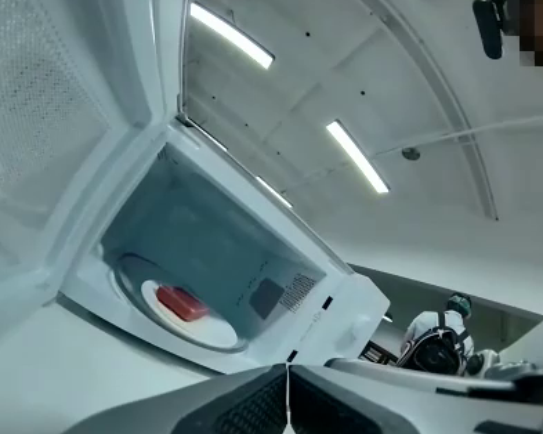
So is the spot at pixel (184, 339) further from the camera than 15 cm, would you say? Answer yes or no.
Yes.
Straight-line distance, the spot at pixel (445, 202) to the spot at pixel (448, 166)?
68 cm.
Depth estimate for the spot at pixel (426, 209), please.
303 cm.
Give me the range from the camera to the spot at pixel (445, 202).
267 cm.
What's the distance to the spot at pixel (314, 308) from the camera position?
29 cm.
